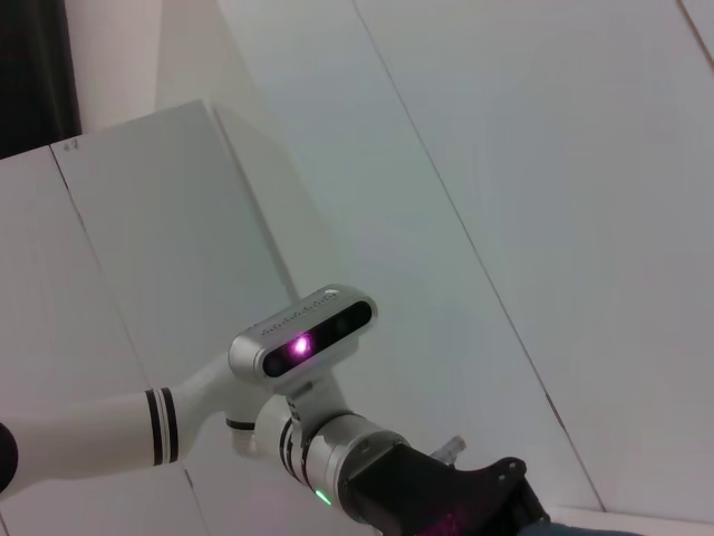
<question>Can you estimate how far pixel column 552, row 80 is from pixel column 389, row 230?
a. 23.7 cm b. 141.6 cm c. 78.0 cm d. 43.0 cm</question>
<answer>d</answer>
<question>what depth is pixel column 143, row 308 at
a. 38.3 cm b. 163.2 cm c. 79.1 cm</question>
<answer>b</answer>
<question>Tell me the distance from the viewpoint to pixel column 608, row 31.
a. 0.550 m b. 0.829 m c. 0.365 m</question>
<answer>a</answer>
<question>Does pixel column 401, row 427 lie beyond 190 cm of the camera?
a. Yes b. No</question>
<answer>b</answer>
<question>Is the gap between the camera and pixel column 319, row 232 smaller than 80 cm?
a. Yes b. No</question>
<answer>b</answer>
